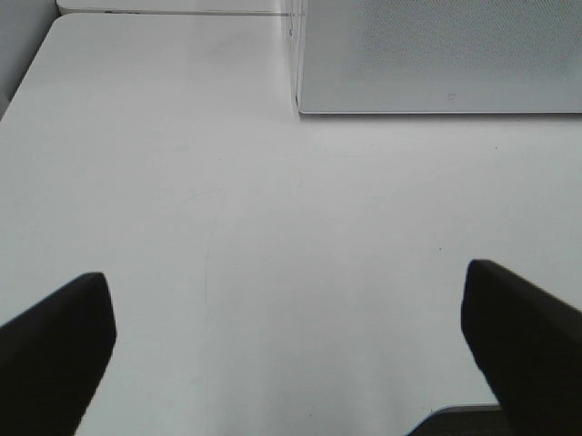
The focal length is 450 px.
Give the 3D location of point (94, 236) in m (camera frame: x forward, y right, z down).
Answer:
(0.426, -0.184, 0.036)

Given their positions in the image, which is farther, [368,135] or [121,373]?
[368,135]

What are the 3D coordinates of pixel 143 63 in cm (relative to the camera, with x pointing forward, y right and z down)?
(61.6, -19.9, -18.4)

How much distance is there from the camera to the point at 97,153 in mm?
500

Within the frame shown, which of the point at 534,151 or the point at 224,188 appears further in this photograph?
the point at 534,151

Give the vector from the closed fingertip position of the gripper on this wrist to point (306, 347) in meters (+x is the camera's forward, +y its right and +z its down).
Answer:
(0.240, 0.014, 0.088)

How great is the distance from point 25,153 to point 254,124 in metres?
0.253

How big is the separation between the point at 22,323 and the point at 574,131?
0.602m

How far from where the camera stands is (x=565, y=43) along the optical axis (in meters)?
0.473

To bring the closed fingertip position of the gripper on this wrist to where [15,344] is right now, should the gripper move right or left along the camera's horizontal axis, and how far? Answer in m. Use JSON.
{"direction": "left", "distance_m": 0.051}

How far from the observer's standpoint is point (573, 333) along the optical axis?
8.2 cm

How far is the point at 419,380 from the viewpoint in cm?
34.7

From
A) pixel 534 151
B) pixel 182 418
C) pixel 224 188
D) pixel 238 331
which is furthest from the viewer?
pixel 534 151

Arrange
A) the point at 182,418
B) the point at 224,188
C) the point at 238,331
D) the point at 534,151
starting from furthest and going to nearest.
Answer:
the point at 534,151 > the point at 224,188 > the point at 238,331 > the point at 182,418

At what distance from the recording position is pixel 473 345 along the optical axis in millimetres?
118

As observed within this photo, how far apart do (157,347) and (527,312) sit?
320 millimetres

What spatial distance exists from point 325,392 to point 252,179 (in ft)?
0.748

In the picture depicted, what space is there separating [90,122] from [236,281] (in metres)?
0.284

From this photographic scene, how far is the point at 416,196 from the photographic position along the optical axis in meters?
0.467

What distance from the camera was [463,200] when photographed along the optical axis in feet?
1.523

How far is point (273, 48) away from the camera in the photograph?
0.645m

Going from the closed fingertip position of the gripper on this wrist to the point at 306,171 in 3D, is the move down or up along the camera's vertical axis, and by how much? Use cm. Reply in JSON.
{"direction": "up", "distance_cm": 6.1}

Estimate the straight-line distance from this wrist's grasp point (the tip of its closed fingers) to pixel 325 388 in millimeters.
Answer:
248

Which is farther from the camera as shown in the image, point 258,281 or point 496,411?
point 258,281

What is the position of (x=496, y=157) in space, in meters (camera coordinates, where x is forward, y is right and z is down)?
(0.506, 0.233, -0.046)

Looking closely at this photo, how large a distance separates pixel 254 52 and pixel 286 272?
363 millimetres

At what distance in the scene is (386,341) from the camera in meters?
0.366
